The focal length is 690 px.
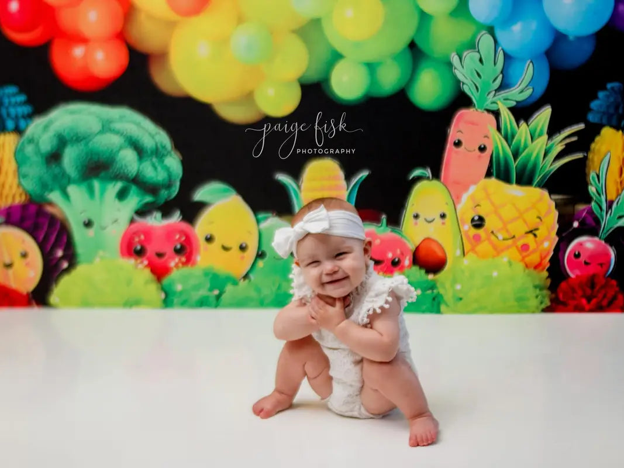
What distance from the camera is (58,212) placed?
3.27m

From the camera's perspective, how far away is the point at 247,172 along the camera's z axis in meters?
3.18

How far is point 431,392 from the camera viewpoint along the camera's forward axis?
209 cm

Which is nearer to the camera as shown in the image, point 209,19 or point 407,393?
point 407,393

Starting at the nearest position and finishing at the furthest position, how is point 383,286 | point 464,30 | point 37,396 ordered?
point 383,286
point 37,396
point 464,30

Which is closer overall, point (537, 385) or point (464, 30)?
point (537, 385)

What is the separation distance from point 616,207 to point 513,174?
0.48m

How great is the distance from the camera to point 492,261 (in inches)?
122

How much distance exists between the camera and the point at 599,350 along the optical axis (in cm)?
251

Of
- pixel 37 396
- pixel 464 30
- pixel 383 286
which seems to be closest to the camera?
pixel 383 286

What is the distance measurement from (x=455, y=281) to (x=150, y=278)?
142cm

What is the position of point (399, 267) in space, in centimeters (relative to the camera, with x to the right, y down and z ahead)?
(40, 15, 317)

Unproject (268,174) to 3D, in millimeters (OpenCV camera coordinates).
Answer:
(-199, -275, 3166)

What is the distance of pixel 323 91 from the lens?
3089 millimetres

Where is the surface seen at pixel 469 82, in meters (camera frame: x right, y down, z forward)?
(0.68, -0.66, 3.00)

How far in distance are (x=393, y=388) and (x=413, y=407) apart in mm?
79

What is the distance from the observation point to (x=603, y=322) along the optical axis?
2926 millimetres

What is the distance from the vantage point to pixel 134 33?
3.12 m

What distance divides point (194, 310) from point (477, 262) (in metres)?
1.32

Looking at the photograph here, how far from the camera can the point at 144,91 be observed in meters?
3.17

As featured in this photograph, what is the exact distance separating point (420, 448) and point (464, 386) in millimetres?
494

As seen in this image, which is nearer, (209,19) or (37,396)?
(37,396)

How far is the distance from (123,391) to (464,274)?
1637mm
